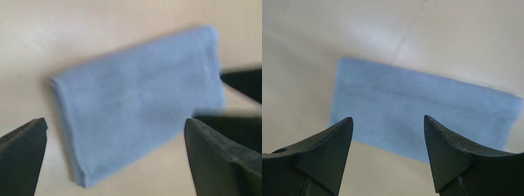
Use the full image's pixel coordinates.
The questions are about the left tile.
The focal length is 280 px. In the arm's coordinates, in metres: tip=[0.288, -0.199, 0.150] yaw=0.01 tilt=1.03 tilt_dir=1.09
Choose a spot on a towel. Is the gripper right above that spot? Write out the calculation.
Towel: at (138, 101)
Where the gripper would land: (26, 107)
Gap right in the picture ≈ 0.136 m
Gap up in the picture ≈ 0.000 m
Picture right, in the arm's axes = (cos(yaw), sin(yaw)) = (cos(0.01), sin(0.01)) = (1.000, 0.010)
Picture up, in the arm's axes = (-sin(yaw), cos(yaw)) = (-0.010, 1.000)
Move = gap right × picture right + gap up × picture up = 0.136 × (1.000, 0.010) + 0.000 × (-0.010, 1.000) = (0.136, 0.001) m
Target = tip + move = (0.288, -0.199) + (0.136, 0.001) = (0.424, -0.198) m
Distance to move = √(0.136² + 0.001²) = 0.136 m
Lined up (within 0.02 m)? 0.136 ≥ 0.02, so no
